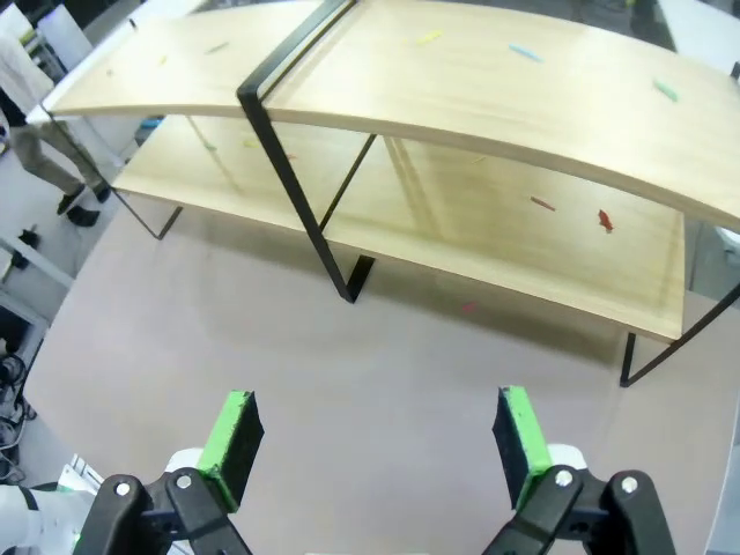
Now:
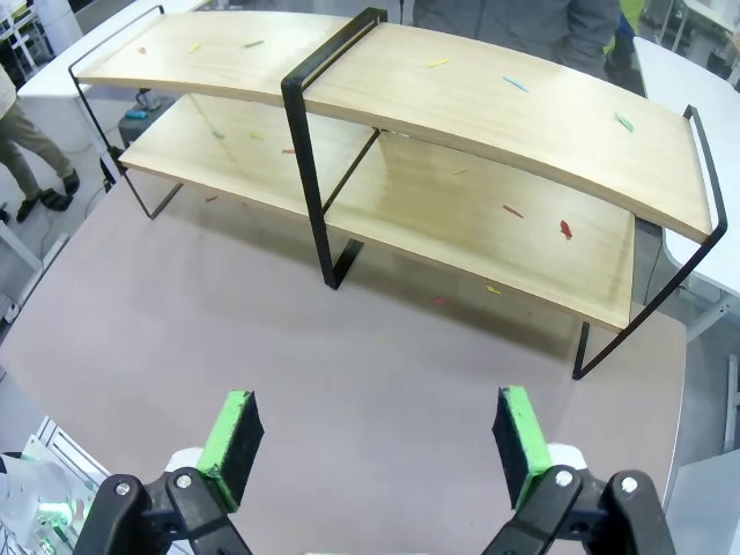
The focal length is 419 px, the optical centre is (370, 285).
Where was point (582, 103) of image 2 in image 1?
[610, 70]
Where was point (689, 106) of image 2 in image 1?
[736, 63]
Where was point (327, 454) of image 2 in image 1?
[351, 486]
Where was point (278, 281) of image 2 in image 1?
[290, 298]
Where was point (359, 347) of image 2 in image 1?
[380, 366]
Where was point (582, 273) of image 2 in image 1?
[625, 274]
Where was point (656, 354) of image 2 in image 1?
[711, 349]
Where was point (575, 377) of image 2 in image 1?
[622, 385]
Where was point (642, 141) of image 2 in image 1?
[688, 114]
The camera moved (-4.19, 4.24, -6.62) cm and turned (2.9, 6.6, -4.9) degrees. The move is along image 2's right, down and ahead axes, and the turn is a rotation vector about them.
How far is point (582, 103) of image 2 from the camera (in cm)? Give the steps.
Match in image 1: (610, 70)
Lens distortion: too large to triangulate
Depth by eye ≈ 35.4 cm
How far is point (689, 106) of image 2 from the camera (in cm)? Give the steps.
Match in image 1: (736, 63)
Lens distortion: too large to triangulate
Depth by eye ≈ 35.5 cm
